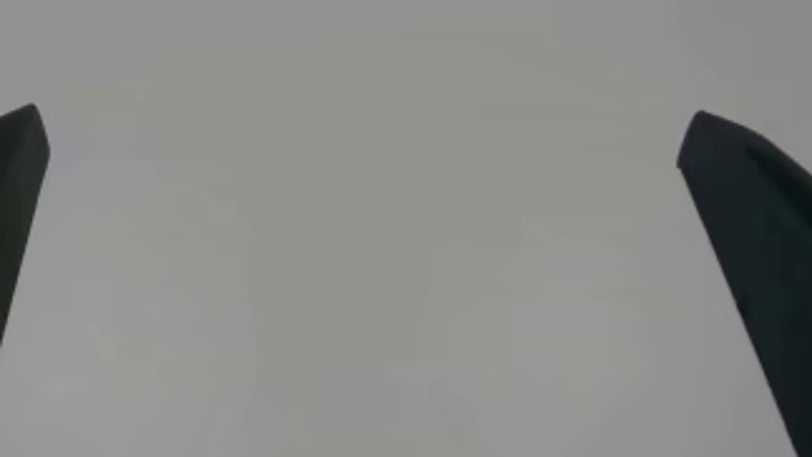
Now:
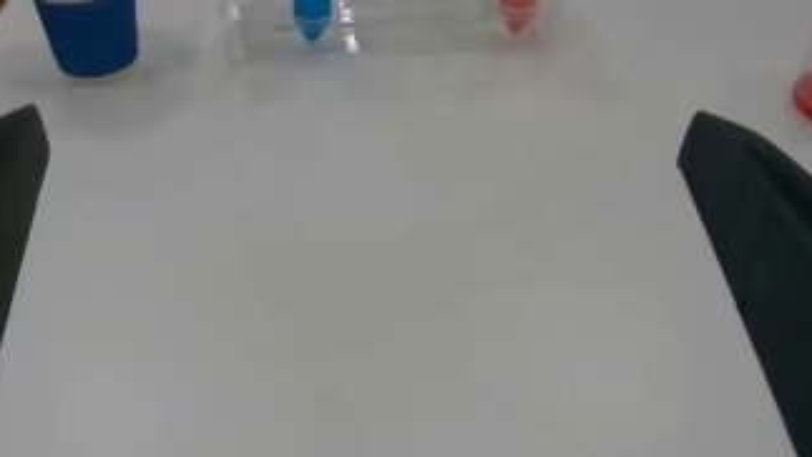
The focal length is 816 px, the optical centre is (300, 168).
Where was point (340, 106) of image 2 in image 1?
out of view
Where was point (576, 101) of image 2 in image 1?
out of view
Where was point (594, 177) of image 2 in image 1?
[630, 11]
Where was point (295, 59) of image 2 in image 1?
out of view
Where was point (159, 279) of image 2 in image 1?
[128, 106]
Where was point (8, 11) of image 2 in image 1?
out of view
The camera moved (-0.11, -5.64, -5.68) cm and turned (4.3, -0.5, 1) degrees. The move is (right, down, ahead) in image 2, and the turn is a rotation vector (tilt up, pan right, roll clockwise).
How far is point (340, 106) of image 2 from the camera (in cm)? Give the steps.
In image 1: out of view, so can't triangulate
Estimated depth: about 53.6 cm
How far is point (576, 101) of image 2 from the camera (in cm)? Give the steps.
In image 1: out of view, so can't triangulate
Estimated depth: about 53.3 cm
